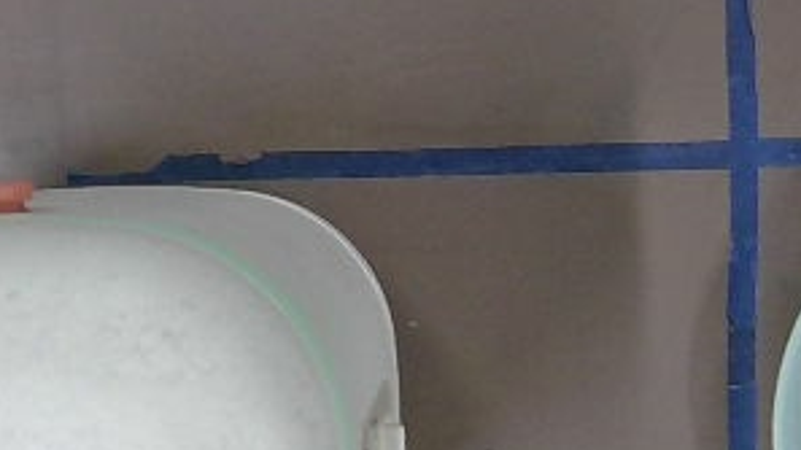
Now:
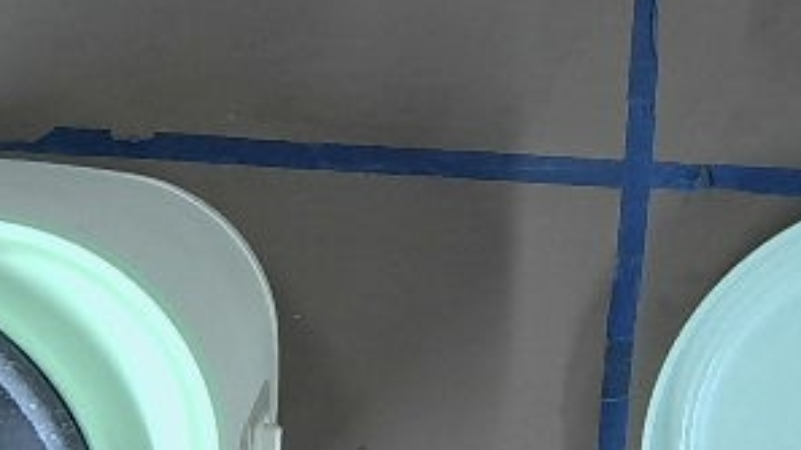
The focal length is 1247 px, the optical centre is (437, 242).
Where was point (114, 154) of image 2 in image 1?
[224, 177]
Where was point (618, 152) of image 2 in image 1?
[723, 133]
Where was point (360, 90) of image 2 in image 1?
[456, 94]
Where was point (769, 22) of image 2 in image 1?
out of view
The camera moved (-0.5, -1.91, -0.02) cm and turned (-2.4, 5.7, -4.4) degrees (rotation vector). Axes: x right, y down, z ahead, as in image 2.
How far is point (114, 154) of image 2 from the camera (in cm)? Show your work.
Same point in image 1: (224, 177)
Lens distortion: small
Corrected for the turn = (224, 177) rotated by (2.4, -5.7, 4.4) degrees = (101, 101)
Disparity in y = 101 - 154 = -53 px
Pixels from centre = 101 - 242 = -141 px
Depth = (focal length * move down - pixels from centre * move ahead) / disparity = (1247 * (-1.91) - (-141) * (-0.02)) / (-53) = (-2381.77 - 2.82) / (-53) = -2384.59 / (-53) = 45.0 cm
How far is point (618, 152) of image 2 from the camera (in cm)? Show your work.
Same point in image 1: (723, 133)
Lens distortion: small
Corrected for the turn = (723, 133) rotated by (2.4, -5.7, 4.4) degrees = (605, 100)
Disparity in y = 100 - 152 = -52 px
Pixels from centre = 100 - 242 = -142 px
Depth = (focal length * move down - pixels from centre * move ahead) / disparity = (1247 * (-1.91) - (-142) * (-0.02)) / (-52) = (-2381.77 - 2.84) / (-52) = -2384.61 / (-52) = 45.9 cm
